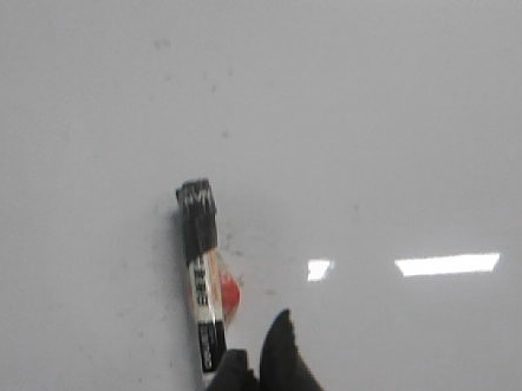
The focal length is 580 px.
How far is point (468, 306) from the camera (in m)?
0.335
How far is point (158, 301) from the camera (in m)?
0.338
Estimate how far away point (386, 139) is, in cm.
34.7
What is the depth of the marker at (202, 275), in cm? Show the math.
True span ~ 1.6 cm
Edges: (189, 277), (218, 274)
Apparent span = sqrt((218 - 189)**2 + (277 - 274)**2) = 29 px
Depth = focal length * true span / apparent span = 580 * 1.6 / 29 = 32.0 cm
